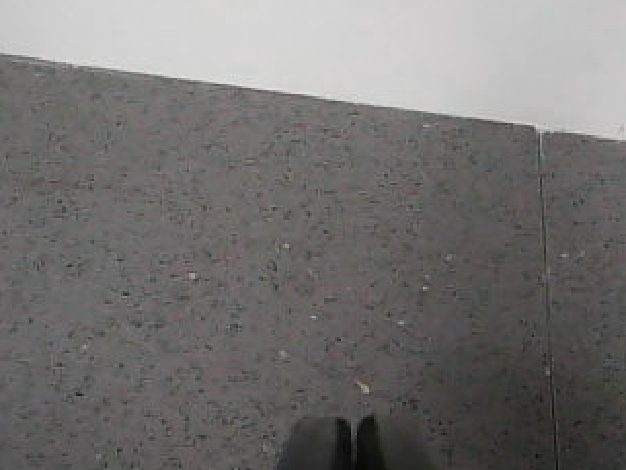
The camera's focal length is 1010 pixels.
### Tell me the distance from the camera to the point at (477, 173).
It's roughly 56.3 cm from the lens.

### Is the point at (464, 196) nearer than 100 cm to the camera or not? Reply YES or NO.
YES

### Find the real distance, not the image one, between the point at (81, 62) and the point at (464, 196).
Close to 23.2 cm.

